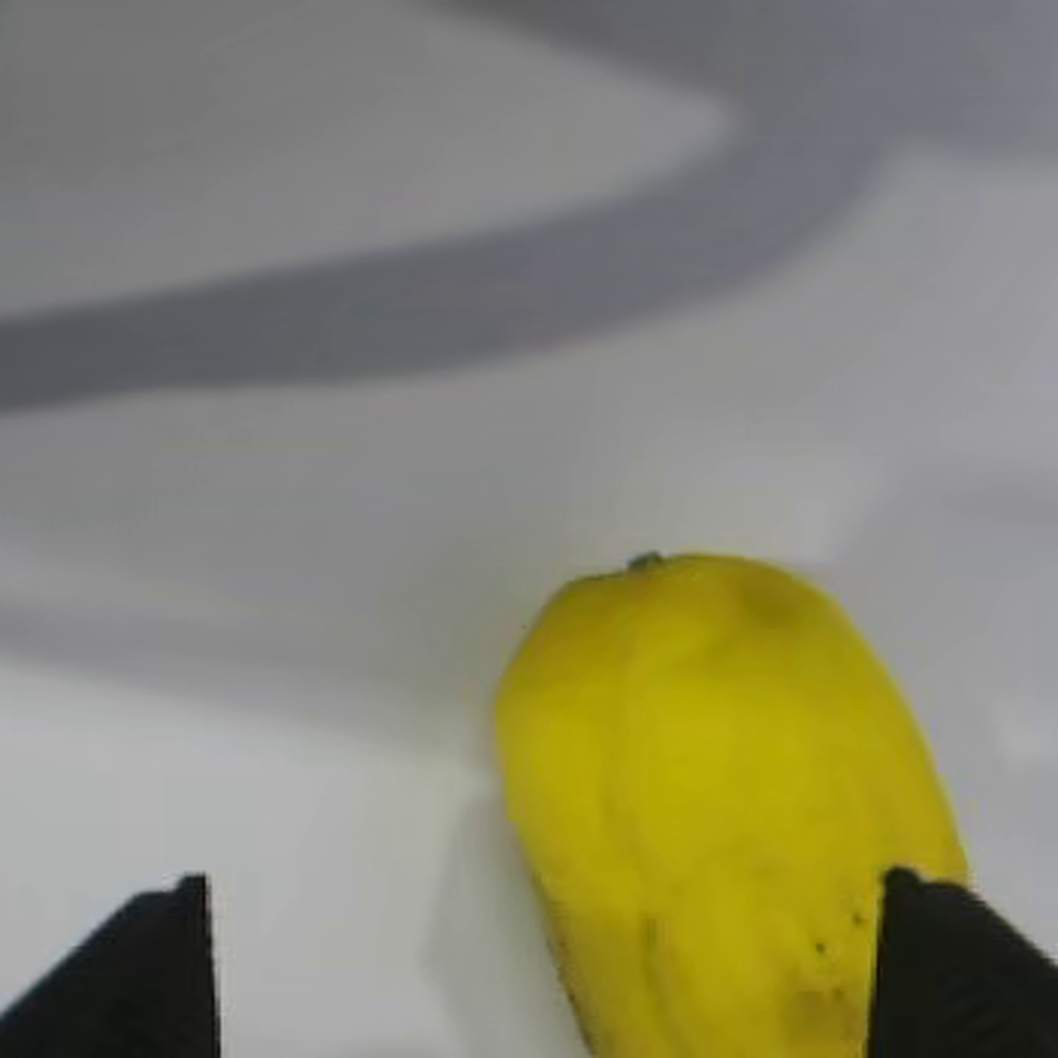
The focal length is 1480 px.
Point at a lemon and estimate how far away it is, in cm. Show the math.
Position in the image: (714, 763)
Edge pixels: (548, 927), (945, 800)
Apparent size = √((945 - 548)² + (927 - 800)²) = 417 px
True size ≈ 4.3 cm
Distance from the camera = focal length · true size / apparent size = 1480 · 4.3 / 417 = 15.3 cm
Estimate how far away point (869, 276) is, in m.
0.203
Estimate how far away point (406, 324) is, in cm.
18.5
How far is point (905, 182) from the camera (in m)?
0.206
